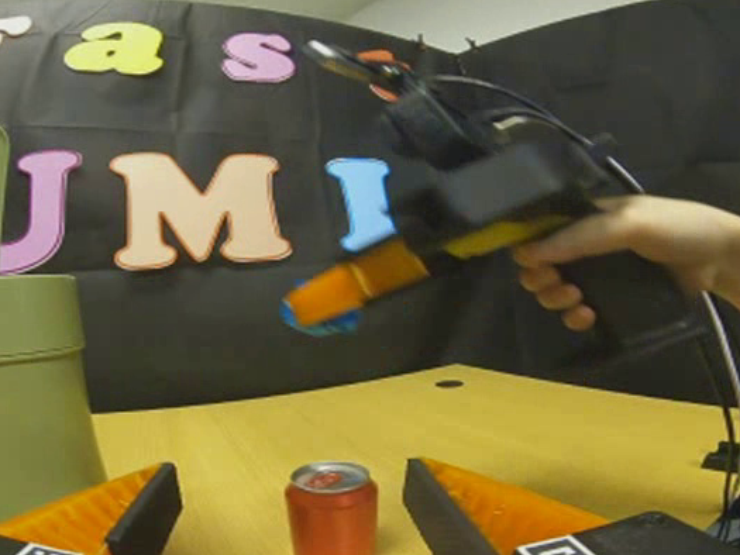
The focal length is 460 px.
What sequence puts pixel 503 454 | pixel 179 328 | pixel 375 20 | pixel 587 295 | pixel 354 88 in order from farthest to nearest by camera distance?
pixel 375 20, pixel 354 88, pixel 179 328, pixel 503 454, pixel 587 295

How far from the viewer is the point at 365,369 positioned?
95.2cm

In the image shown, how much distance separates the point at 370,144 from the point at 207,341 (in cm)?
64.2

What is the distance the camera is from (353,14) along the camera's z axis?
8.378ft

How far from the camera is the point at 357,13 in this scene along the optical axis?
2.484 metres

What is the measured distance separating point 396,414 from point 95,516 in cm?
65.8

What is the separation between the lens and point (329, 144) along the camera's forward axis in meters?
0.985

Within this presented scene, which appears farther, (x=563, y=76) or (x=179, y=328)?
(x=563, y=76)

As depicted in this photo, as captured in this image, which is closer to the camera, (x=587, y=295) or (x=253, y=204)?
(x=587, y=295)

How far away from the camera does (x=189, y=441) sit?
0.570m

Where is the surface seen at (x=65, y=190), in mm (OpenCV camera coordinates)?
(-547, -191, 662)

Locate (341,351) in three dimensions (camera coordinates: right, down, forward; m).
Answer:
(-0.057, 0.177, 0.924)

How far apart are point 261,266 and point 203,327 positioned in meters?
0.174

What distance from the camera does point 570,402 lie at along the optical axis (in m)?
0.694

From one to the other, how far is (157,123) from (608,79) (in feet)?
3.518

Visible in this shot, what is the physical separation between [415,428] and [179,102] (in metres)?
0.875

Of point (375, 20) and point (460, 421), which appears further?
point (375, 20)

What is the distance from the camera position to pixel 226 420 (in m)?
0.685

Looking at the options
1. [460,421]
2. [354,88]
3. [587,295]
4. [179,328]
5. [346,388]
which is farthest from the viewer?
[354,88]

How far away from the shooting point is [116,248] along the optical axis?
2.298 feet

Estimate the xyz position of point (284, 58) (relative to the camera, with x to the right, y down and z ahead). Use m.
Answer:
(-0.199, -0.656, 1.023)

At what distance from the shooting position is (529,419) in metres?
0.630

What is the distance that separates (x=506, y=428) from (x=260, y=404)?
17.85 inches
